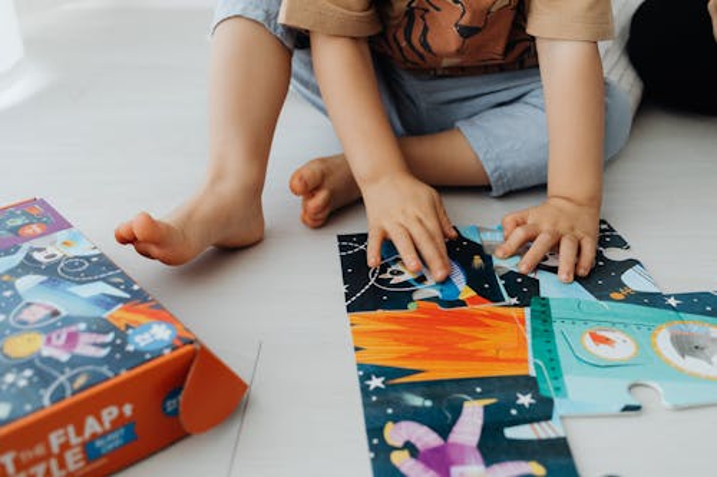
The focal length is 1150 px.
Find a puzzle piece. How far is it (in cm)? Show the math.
Pixel: (420, 284)
Edge pixels: (344, 277), (496, 278)
Apparent span = √((496 − 344)² + (278 − 277)²) = 152 px
Actual span ≈ 14.0 cm
Depth = focal length × actual span / apparent span = 1150 × 14.0 / 152 = 105.9 cm
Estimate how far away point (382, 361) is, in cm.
96.2
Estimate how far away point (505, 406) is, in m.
0.914
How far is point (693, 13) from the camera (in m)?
1.397
